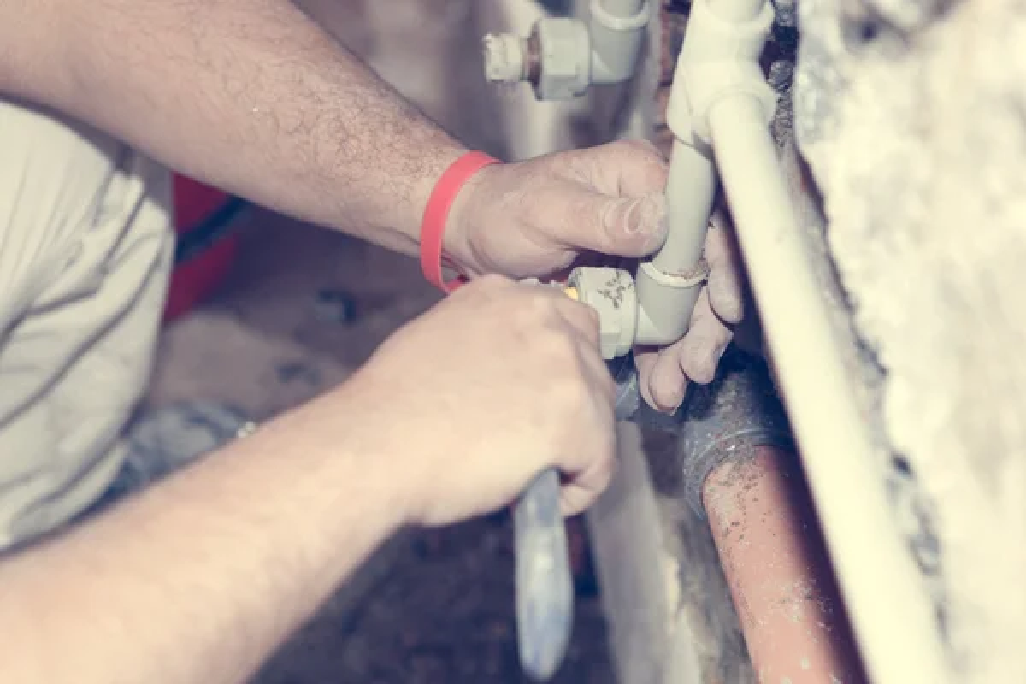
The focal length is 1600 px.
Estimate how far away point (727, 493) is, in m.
0.831
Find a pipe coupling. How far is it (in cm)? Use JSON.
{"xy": [609, 306], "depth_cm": 80.3}
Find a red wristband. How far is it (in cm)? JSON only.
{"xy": [442, 214], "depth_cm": 91.5}
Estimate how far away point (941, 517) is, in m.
0.631
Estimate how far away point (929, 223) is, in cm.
62.3
